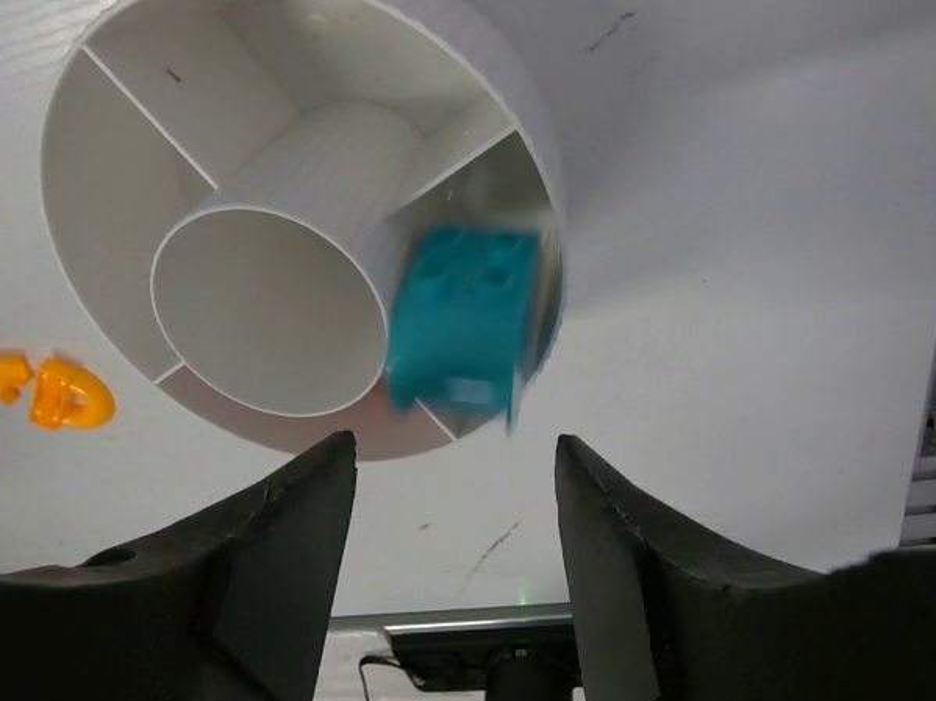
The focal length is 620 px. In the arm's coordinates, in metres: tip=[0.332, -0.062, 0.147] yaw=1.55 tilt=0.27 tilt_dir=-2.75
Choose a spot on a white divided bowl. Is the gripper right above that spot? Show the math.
White divided bowl: pixel (252, 156)
Spot straight below the gripper: (461, 406)
Gap right in the picture ≈ -0.066 m
Gap up in the picture ≈ 0.050 m
Picture right, in the arm's axes = (cos(yaw), sin(yaw)) = (cos(1.55), sin(1.55)) = (0.021, 1.000)
Picture up, in the arm's axes = (-sin(yaw), cos(yaw)) = (-1.000, 0.021)
Move = gap right × picture right + gap up × picture up = -0.066 × (0.021, 1.000) + 0.050 × (-1.000, 0.021) = (-0.051, -0.065) m
Goal = tip + move = (0.332, -0.062) + (-0.051, -0.065) = (0.281, -0.127) m
Length of the move = √((-0.051)² + (-0.065)²) = 0.083 m
Lined up (within 0.02 m)? 0.083 ≥ 0.02, so no
